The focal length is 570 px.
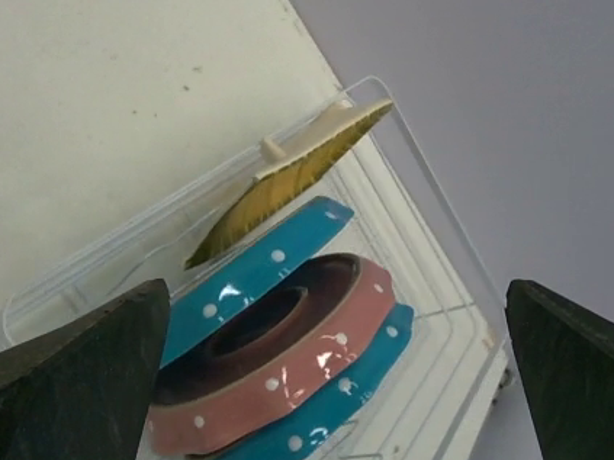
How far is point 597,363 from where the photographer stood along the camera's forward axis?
0.096m

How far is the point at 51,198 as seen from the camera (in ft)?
1.431

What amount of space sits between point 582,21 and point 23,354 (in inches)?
21.74

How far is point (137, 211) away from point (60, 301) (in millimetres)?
95

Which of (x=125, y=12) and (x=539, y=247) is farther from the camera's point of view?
(x=539, y=247)

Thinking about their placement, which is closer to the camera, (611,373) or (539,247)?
(611,373)

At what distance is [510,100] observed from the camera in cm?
59.0

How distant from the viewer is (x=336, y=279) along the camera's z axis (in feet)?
1.208

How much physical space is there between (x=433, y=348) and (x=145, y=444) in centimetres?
37.0

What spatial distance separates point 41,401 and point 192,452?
10.21 inches

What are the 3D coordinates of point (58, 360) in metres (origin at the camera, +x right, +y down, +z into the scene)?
(-0.041, 0.021, 0.097)

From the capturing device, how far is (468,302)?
760mm

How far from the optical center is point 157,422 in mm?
346

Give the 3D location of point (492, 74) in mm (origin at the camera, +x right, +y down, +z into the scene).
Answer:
(196, -164, 584)

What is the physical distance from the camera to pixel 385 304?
13.95 inches

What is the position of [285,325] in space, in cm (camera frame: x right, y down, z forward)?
(-1.2, 5.7, 34.6)

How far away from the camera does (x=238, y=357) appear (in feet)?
1.106

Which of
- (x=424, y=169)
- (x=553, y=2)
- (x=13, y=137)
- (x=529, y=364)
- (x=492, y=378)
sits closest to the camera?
(x=529, y=364)

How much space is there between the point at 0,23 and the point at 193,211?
8.15 inches

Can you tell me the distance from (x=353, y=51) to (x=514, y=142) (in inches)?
8.44

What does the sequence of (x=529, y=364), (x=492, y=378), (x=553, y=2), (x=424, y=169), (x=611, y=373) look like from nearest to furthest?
(x=611, y=373) < (x=529, y=364) < (x=553, y=2) < (x=424, y=169) < (x=492, y=378)

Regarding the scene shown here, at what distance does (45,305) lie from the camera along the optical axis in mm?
416
